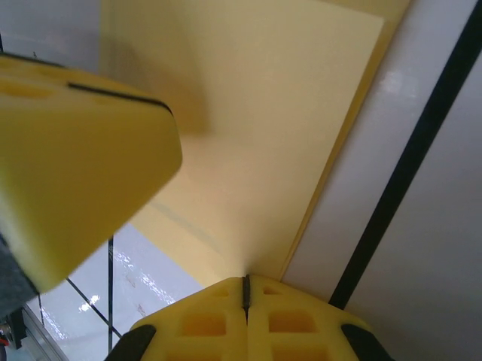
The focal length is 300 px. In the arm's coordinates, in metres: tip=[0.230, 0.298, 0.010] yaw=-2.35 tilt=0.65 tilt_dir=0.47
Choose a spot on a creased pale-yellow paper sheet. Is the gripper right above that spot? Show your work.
Creased pale-yellow paper sheet: pixel (258, 77)
Spot straight below the gripper: (251, 289)
Error right in the picture ≈ 0.005 m
Error up in the picture ≈ 0.064 m
Picture right, in the arm's axes = (cos(yaw), sin(yaw)) = (cos(-2.35), sin(-2.35)) = (-0.703, -0.711)
Picture up, in the arm's axes = (-sin(yaw), cos(yaw)) = (0.711, -0.703)
Move = error right * picture right + error up * picture up = 0.005 * (-0.703, -0.711) + 0.064 * (0.711, -0.703) = (0.042, -0.049) m
Goal = tip + move = (0.230, 0.298) + (0.042, -0.049) = (0.272, 0.249) m
Length of the move = sqrt(0.042^2 + (-0.049)^2) = 0.065 m
Lined up (within 0.02 m)? 0.065 >= 0.02, so no
